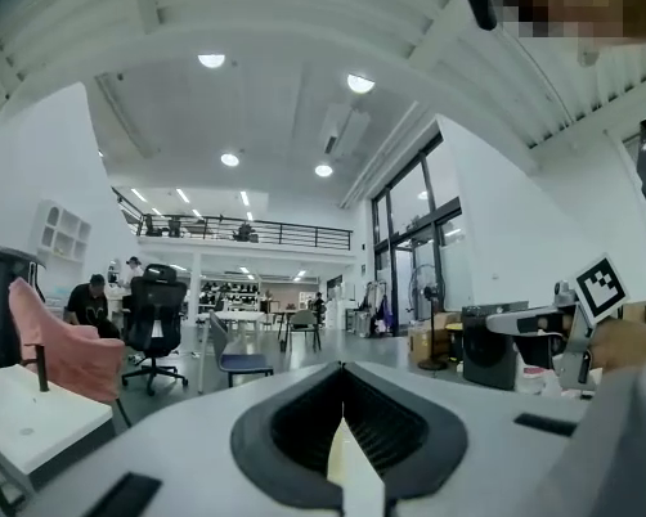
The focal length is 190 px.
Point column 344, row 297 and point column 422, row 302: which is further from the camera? point column 344, row 297
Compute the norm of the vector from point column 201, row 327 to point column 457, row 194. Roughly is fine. 23 feet
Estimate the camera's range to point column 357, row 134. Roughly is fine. 15 feet
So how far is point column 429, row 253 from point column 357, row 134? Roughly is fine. 11 feet
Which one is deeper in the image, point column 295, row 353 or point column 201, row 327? point column 201, row 327
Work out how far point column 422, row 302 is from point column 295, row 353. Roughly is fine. 9 feet
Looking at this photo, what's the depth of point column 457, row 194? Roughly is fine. 10 feet
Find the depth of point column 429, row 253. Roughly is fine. 12 feet
